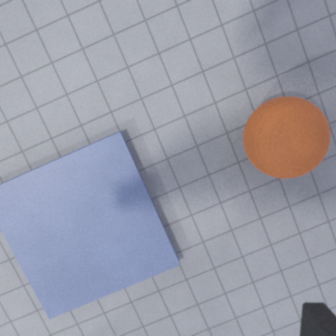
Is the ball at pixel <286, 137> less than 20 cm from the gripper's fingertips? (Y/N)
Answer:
Y.
